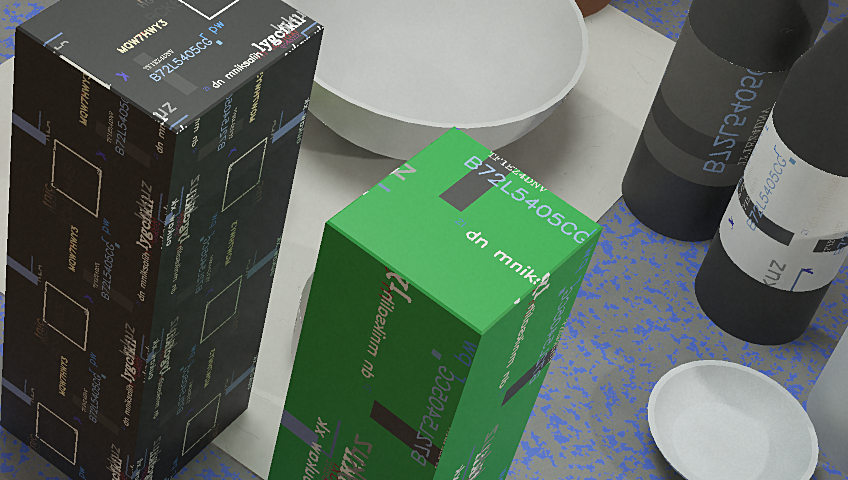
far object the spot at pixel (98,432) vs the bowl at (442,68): The bowl at (442,68).
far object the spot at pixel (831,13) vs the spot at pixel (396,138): The spot at pixel (831,13).
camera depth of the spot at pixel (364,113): 817 millimeters.
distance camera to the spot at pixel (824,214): 784 millimeters.
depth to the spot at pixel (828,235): 794 millimeters.
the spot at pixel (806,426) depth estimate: 796 millimeters.
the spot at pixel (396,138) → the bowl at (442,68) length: 119 millimeters.
